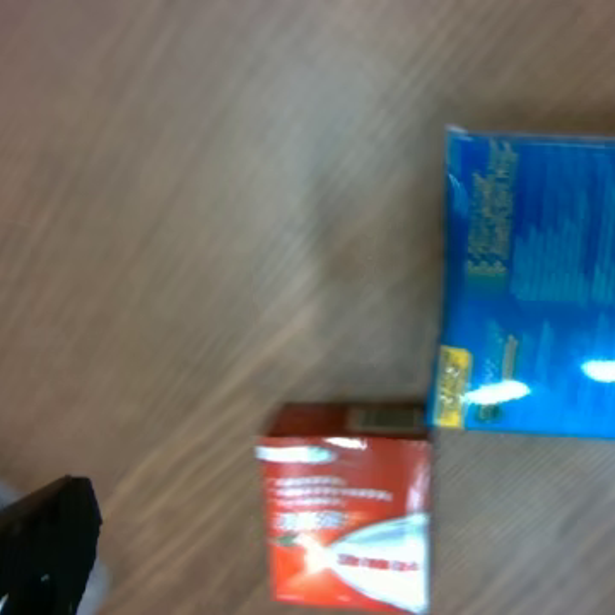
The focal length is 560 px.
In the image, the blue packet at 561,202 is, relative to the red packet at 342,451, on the right.
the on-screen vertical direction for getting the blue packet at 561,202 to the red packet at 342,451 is down
